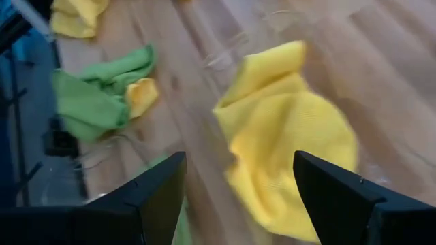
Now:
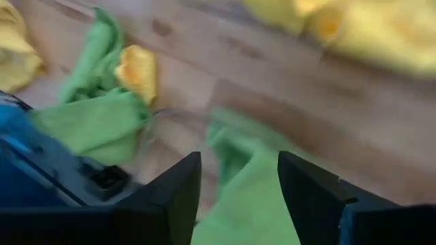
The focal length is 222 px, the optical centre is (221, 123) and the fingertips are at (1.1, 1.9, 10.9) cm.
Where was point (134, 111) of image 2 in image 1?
[117, 117]
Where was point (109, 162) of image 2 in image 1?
[73, 133]
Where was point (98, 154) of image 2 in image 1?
[71, 122]
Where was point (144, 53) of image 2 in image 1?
[154, 89]
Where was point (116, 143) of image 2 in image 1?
[88, 126]
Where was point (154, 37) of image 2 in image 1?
[168, 85]
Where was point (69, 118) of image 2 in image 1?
[76, 90]
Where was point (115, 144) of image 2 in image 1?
[87, 126]
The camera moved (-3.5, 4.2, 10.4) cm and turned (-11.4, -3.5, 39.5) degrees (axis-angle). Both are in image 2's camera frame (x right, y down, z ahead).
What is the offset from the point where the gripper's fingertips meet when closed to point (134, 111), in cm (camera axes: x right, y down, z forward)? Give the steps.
Same point in image 1: (117, 117)
Lens distortion: small
With the camera's turn undone = (117, 117) rotated by (11.4, 3.5, -39.5) degrees = (138, 138)
Parallax in y = 138 - 111 = 27 px
Pixels from centre = 138 - 123 = 15 px
Depth = (focal length · move down - pixels from centre · move ahead) / parallax = (222 · 4.2 - 15 · 10.4) / 27 = (932.4 - 156) / 27 = 776.4 / 27 = 28.8 cm
Right of the camera = (x - centre x) · depth / focal length = (134 - 221) · 28.8 / 222 = -11.3 cm
Down from the camera = (y - centre y) · depth / focal length = (111 - 123) · 28.8 / 222 = -1.6 cm
Offset = (right, down, depth) - fingertips = (-11.3, -1.6, 28.8) - (1.1, 1.9, 10.9) = (-12.4, -3.5, 17.9) cm
If I closed now, would that point be between the fingertips? no
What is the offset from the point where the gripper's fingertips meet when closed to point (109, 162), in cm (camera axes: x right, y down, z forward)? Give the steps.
Same point in image 1: (73, 133)
Lens distortion: small
With the camera's turn undone = (73, 133) rotated by (11.4, 3.5, -39.5) degrees = (118, 175)
Parallax in y = 175 - 162 = 13 px
Pixels from centre = 175 - 123 = 52 px
Depth = (focal length · move down - pixels from centre · move ahead) / parallax = (222 · 4.2 - 52 · 10.4) / 13 = (932.4 - 540.8) / 13 = 391.6 / 13 = 30.1 cm
Right of the camera ≈ -15.3 cm
Down from the camera ≈ 5.4 cm
Offset = (right, down, depth) - fingertips = (-15.3, 5.4, 30.1) - (1.1, 1.9, 10.9) = (-16.4, 3.5, 19.2) cm
If I closed now, would that point be between the fingertips? no
